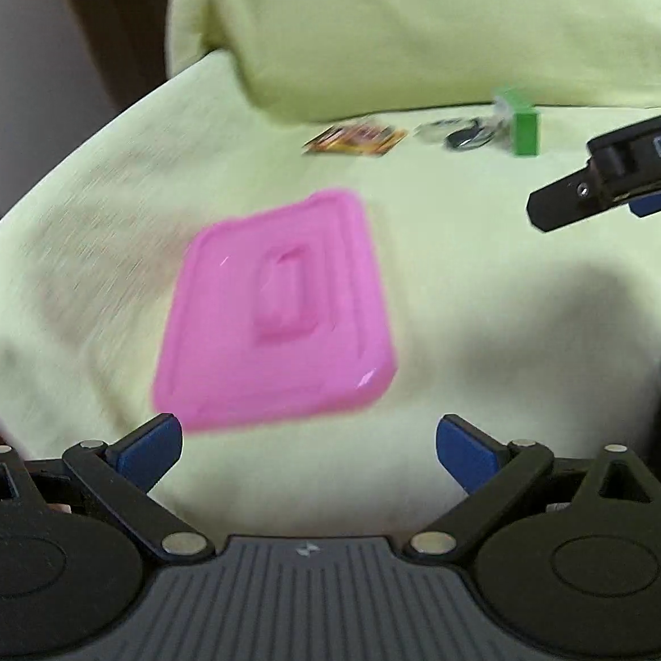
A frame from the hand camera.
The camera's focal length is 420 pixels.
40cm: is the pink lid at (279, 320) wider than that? no
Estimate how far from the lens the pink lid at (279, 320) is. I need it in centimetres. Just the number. 31.9
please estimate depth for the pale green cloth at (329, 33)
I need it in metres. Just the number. 0.514
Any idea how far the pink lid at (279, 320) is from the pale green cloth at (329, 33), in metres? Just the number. 0.462
